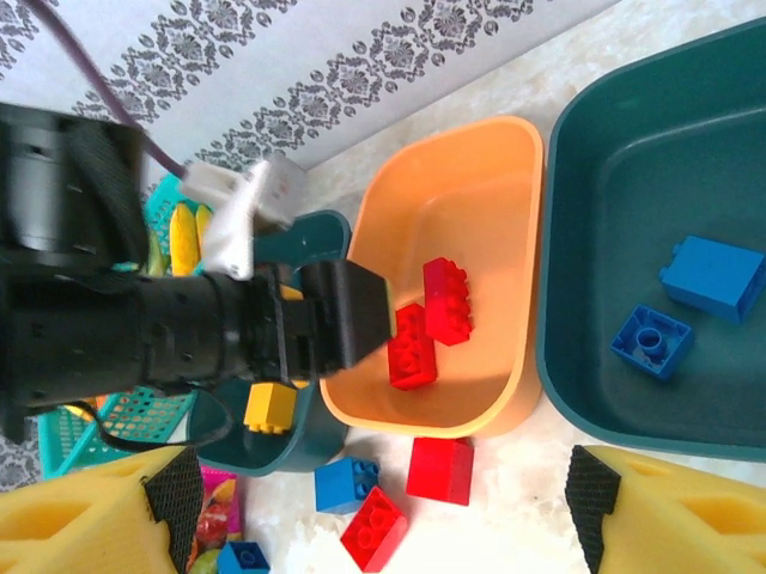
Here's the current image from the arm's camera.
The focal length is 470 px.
1. Moving from the blue lego at (716, 278) to the larger blue brick at (344, 483), does the horizontal pixel coordinate increase?
No.
2. Moving the center of a region of interest from the blue lego at (716, 278) over to the larger blue brick at (344, 483), is the horizontal move to the left or right?
Left.
